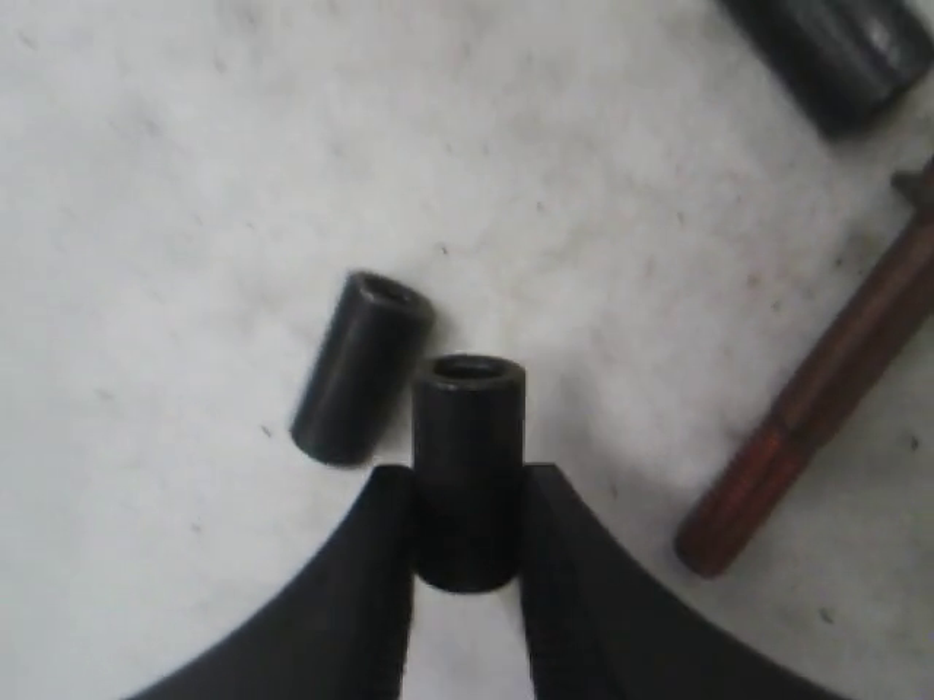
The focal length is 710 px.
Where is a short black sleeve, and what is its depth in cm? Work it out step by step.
Location: (467, 467)
Edges: (468, 355), (468, 592)
Apparent size = 592 - 355 = 237 px
True size ~ 3.7 cm
Depth = focal length * true size / apparent size = 710 * 3.7 / 237 = 11.1 cm
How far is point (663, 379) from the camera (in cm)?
12.7
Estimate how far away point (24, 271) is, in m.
0.181
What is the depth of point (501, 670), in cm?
14.4
